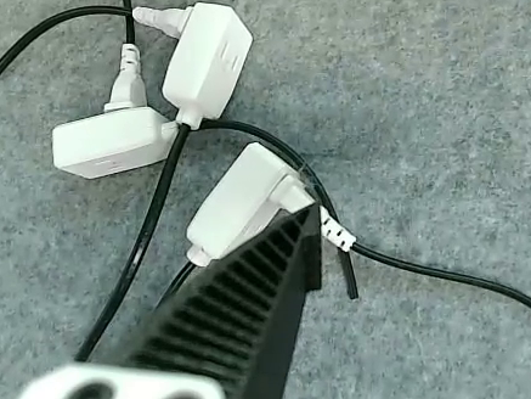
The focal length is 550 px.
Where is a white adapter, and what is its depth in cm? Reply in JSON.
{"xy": [215, 40], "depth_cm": 24.4}
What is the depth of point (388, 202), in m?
0.24
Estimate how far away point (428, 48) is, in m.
0.25
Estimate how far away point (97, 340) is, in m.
0.25
